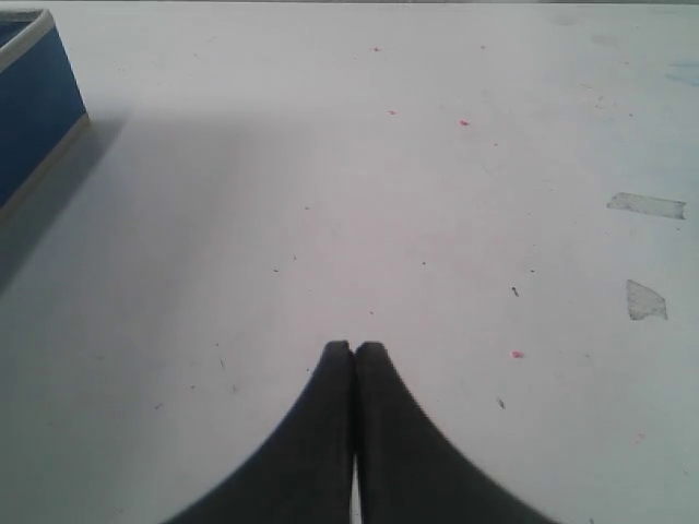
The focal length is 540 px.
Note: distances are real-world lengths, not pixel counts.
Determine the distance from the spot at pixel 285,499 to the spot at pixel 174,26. 586 mm
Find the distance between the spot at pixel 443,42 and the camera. 553 mm
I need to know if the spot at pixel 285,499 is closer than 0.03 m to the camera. no
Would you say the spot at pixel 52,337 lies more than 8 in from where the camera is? yes
